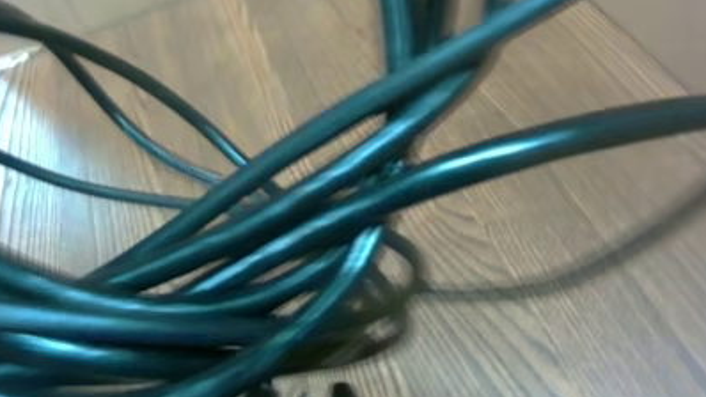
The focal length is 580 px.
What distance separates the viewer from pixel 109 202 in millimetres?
622

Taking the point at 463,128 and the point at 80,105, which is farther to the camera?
the point at 80,105

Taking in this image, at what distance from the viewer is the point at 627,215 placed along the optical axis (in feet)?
1.73

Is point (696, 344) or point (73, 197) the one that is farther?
point (73, 197)

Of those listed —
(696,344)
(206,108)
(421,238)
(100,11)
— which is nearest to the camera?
(696,344)

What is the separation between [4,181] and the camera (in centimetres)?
66.7

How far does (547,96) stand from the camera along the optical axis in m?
0.62

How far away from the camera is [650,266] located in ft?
1.63

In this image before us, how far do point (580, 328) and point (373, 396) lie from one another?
176 mm

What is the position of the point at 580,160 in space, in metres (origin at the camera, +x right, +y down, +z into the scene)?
(0.218, -0.036, 0.566)

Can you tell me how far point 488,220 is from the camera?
54.4 cm

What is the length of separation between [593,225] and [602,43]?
0.787 feet

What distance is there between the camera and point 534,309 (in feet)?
1.61

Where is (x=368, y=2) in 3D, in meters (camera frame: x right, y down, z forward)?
(0.019, -0.256, 0.755)

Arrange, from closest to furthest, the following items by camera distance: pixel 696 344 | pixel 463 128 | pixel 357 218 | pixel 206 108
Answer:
pixel 357 218, pixel 696 344, pixel 463 128, pixel 206 108

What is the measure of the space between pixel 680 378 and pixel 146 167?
0.55 metres

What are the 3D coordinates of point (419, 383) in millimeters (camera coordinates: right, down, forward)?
(53, 149, 466)

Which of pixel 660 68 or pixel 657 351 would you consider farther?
pixel 660 68

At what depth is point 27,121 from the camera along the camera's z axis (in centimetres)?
72.4

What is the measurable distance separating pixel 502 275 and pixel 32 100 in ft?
2.11

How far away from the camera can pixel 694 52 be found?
57.2 cm

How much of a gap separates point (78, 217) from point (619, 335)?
0.54 metres
